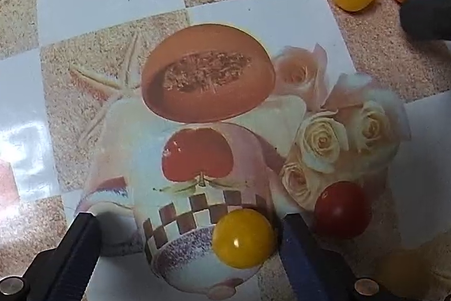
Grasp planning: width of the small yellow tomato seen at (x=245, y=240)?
2.2 centimeters
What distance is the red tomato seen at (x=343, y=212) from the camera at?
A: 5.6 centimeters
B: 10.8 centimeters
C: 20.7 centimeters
B
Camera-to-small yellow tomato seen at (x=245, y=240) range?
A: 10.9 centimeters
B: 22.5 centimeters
A
